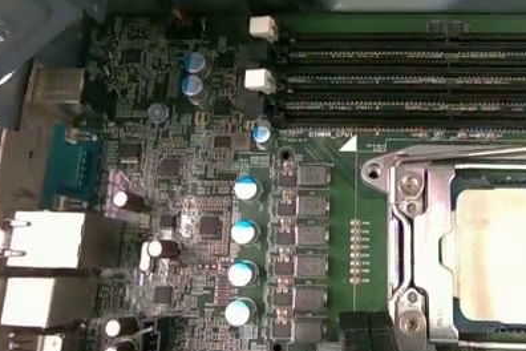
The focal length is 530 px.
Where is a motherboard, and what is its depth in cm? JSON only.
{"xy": [268, 161], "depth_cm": 19.3}
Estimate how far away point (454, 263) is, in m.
0.174
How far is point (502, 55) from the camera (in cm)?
19.8
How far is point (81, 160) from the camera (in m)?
0.188
